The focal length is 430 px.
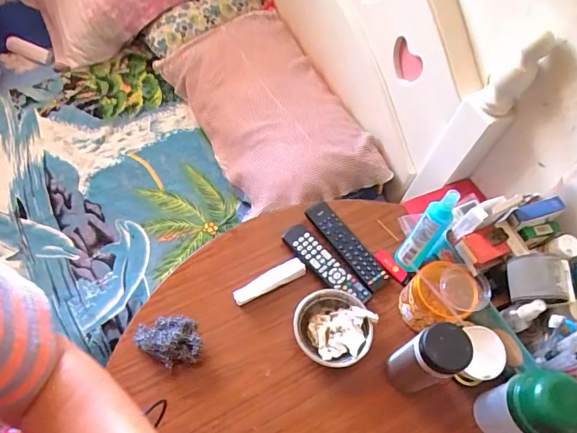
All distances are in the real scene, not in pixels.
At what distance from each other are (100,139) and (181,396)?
0.77 metres

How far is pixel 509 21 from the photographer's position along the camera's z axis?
72.2 cm

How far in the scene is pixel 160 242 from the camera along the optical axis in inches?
41.05

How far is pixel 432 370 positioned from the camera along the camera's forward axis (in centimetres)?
54.7

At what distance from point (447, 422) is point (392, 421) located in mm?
87

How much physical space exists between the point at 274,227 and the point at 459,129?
371 millimetres

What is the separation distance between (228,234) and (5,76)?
0.94 metres

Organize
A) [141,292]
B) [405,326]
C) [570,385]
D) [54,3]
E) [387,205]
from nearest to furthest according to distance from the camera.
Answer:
[570,385] → [405,326] → [387,205] → [141,292] → [54,3]

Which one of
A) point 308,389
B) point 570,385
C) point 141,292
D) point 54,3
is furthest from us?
point 54,3

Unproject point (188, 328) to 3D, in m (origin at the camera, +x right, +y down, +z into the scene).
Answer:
(-0.152, 0.172, 0.639)

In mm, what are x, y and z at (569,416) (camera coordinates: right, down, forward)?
(333, 238, 502)

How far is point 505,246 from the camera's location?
67.4 cm

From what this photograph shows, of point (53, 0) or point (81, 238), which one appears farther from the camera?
point (53, 0)

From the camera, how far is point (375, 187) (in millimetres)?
1018

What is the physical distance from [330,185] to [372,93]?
359 millimetres

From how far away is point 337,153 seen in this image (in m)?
0.99

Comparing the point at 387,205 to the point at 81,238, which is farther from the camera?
the point at 81,238

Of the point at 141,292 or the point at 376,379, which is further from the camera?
the point at 141,292

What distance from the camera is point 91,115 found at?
1174 mm

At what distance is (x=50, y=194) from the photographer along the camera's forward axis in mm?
1059

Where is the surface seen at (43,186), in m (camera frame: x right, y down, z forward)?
(-0.616, -0.073, 1.069)

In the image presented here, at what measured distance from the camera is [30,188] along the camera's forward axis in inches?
41.86

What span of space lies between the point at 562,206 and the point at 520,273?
13.5 cm
